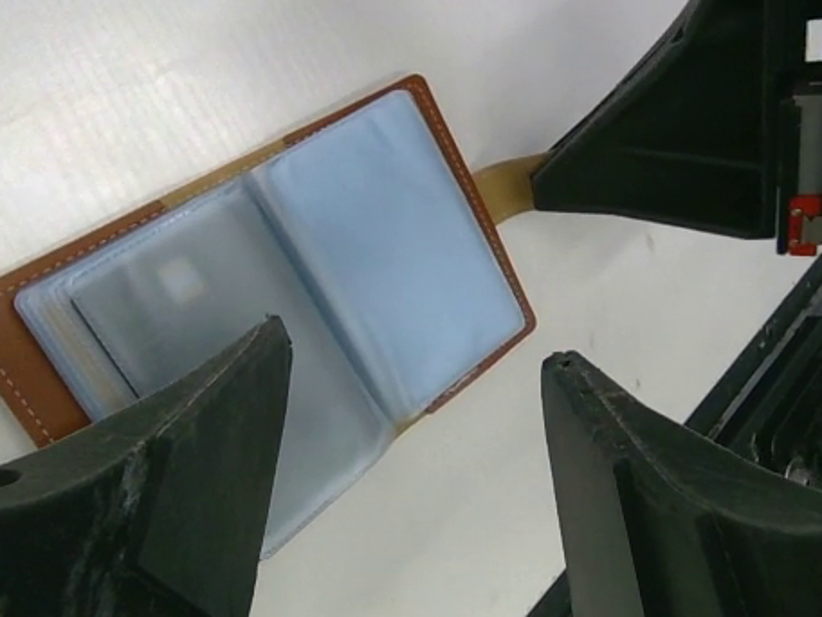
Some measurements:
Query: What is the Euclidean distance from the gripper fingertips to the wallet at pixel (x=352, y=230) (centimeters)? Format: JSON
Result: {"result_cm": 8.0}
